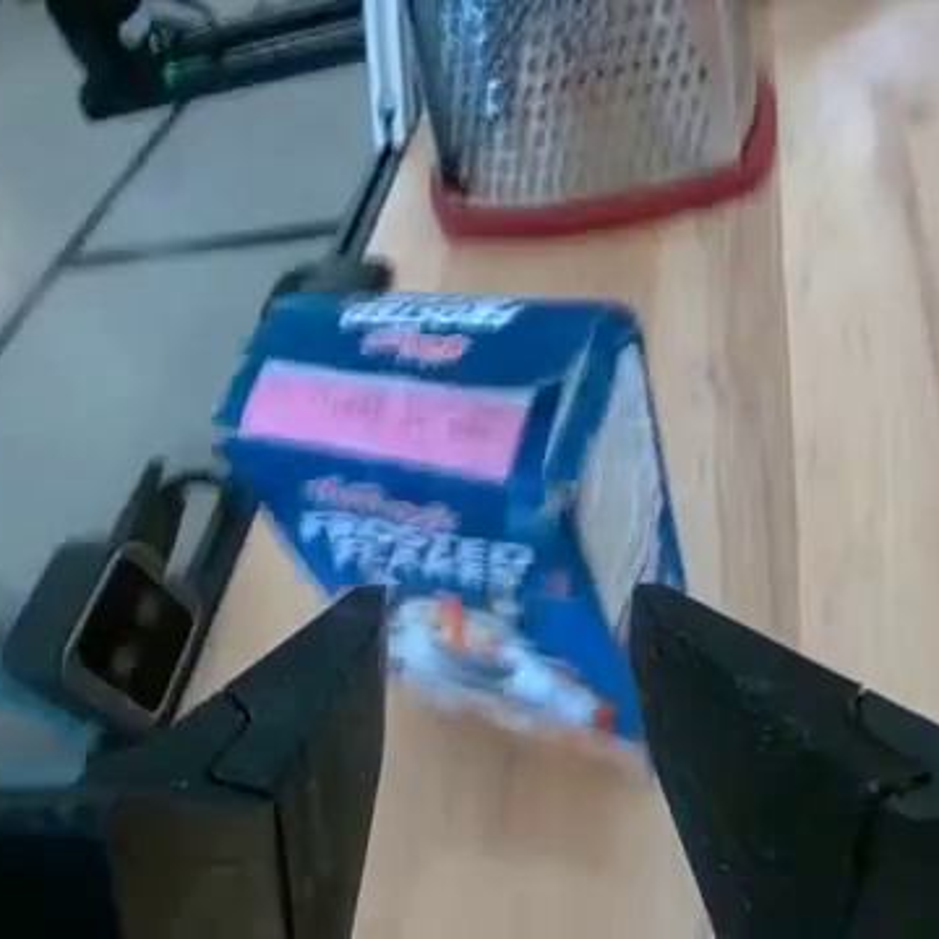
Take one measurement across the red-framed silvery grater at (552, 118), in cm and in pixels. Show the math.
Physical span ≈ 14.7 cm
Edge pixels: (429, 118), (773, 118)
Apparent span = 773 - 429 = 344 px
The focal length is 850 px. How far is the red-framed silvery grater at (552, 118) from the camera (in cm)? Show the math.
Depth = focal length * physical span / apparent span = 850 * 14.7 / 344 = 36.3 cm
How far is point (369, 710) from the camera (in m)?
0.09
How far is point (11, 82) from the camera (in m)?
3.39
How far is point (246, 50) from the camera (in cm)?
57.3
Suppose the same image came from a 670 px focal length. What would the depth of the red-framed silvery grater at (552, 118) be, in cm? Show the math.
Depth = focal length * physical span / apparent span = 670 * 14.7 / 344 = 28.6 cm
